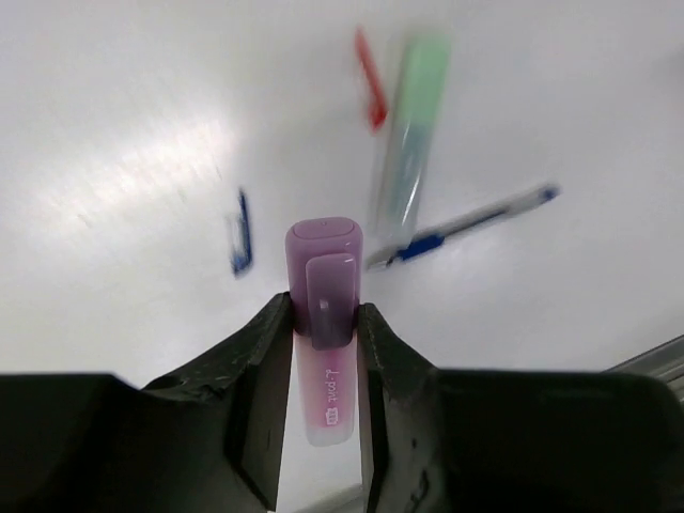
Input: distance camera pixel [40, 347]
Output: approx. 0.251 meters
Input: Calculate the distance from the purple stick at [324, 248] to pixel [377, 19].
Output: approx. 0.161 meters
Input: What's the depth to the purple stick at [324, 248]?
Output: approx. 0.136 meters
